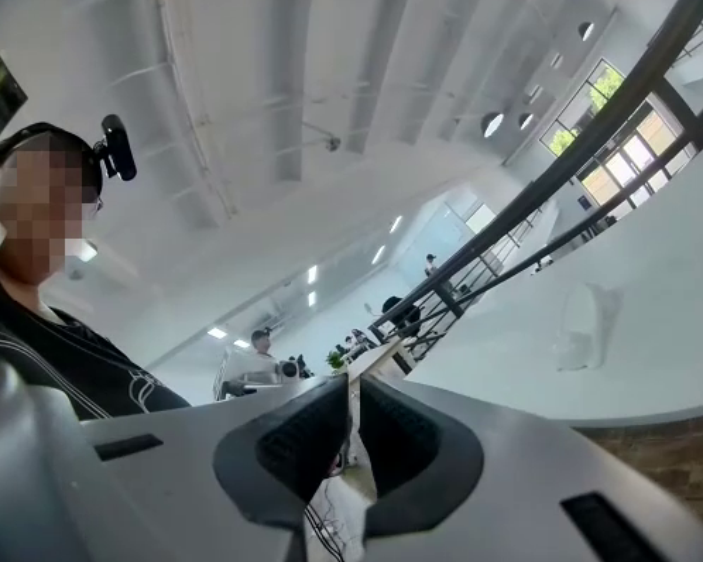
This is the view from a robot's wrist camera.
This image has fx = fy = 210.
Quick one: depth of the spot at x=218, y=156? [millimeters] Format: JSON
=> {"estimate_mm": 2494}
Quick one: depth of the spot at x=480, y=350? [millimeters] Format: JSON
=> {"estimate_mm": 748}
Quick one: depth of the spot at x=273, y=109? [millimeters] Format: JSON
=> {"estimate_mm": 2723}
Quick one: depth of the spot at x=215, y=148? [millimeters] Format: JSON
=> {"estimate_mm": 2386}
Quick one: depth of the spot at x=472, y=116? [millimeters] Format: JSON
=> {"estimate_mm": 5438}
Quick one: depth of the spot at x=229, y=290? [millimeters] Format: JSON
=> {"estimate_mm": 3637}
